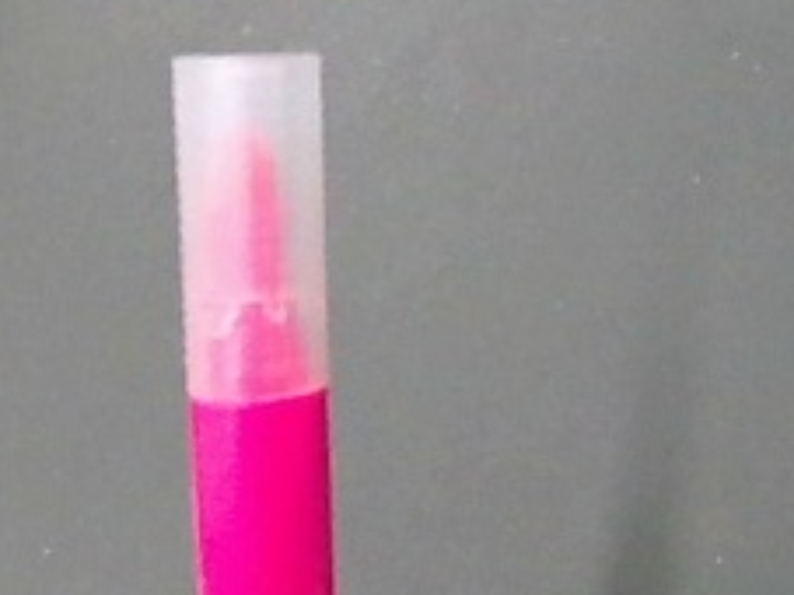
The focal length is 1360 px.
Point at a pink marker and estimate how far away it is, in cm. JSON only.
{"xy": [250, 110], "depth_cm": 14.2}
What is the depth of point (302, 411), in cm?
14.5
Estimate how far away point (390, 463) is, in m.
0.36
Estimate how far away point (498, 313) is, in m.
0.39
